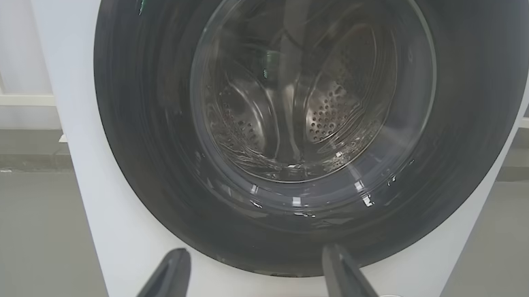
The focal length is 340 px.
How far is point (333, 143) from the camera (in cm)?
48.6
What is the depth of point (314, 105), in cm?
46.0
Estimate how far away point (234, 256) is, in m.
0.476
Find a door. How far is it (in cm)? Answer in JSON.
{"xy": [137, 128], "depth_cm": 37.7}
